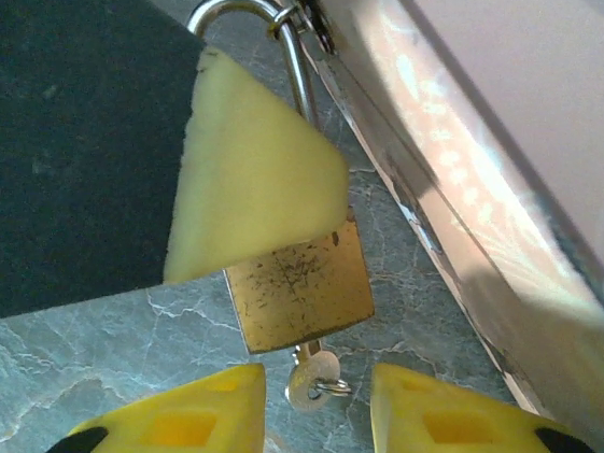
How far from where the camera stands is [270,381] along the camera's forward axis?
134 mm

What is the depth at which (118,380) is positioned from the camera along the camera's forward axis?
14.6 centimetres

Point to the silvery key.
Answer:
(314, 384)

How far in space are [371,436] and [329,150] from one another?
0.296 ft

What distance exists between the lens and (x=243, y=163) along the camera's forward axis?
0.066 meters

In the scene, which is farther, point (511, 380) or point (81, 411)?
point (81, 411)

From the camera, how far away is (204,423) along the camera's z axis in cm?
7.1

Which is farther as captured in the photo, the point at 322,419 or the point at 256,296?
the point at 322,419

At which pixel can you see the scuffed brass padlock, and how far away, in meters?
(304, 288), 0.088 meters

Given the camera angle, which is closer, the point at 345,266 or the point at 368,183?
the point at 345,266

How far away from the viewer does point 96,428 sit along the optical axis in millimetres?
66

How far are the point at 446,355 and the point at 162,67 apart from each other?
0.109 metres

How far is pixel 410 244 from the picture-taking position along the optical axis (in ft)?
0.434

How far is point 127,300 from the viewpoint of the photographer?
0.151m

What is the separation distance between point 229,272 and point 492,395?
87mm

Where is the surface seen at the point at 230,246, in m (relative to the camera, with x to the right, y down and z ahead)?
(-0.011, 0.003, 0.067)

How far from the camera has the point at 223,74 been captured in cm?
6.1

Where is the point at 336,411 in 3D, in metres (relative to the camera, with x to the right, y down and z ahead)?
(0.011, 0.057, 0.128)
